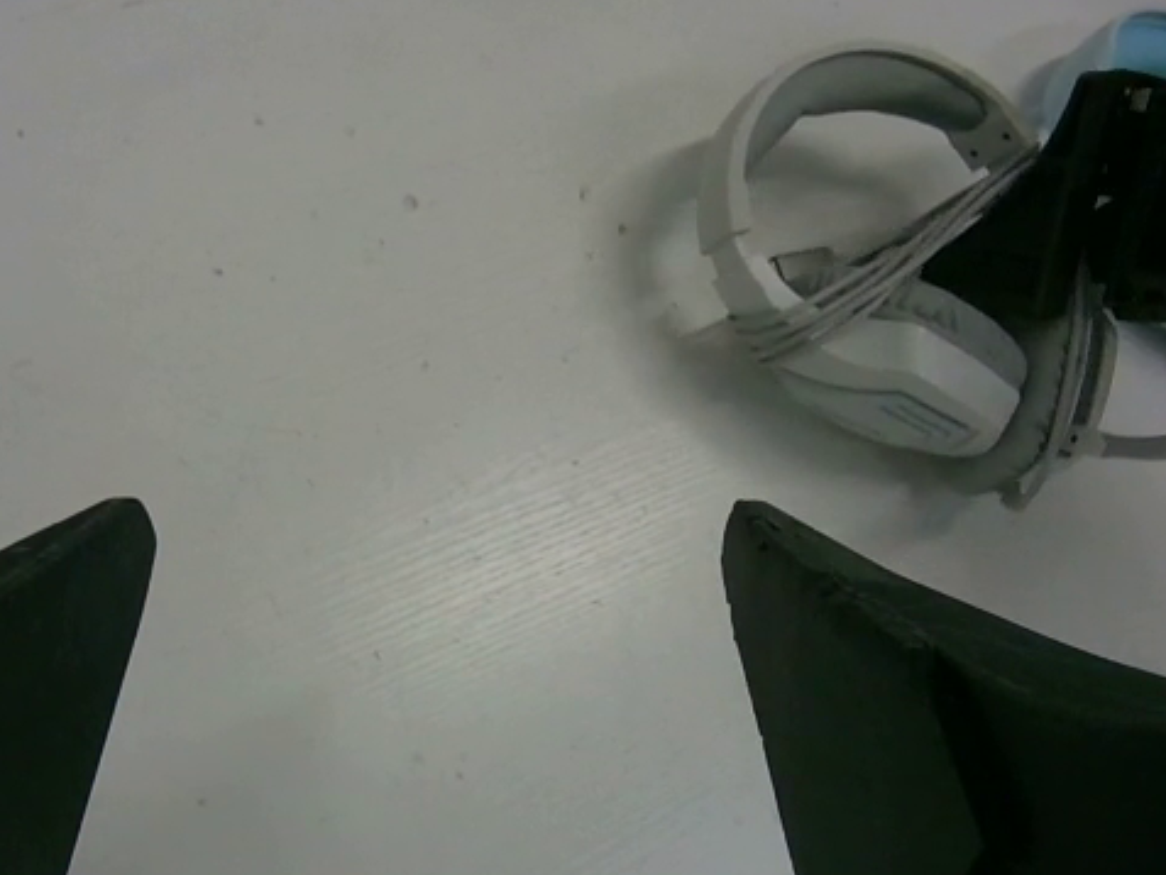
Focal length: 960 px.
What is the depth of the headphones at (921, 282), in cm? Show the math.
Real span: about 21.8 cm
Edges: (774, 72), (1052, 469)
Apparent span = sqrt((1052 - 774)^2 + (469 - 72)^2) = 485 px
Depth = focal length * real span / apparent span = 960 * 21.8 / 485 = 43.2 cm
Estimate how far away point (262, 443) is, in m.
0.410
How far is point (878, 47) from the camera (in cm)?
43.8
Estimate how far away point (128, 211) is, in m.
0.426
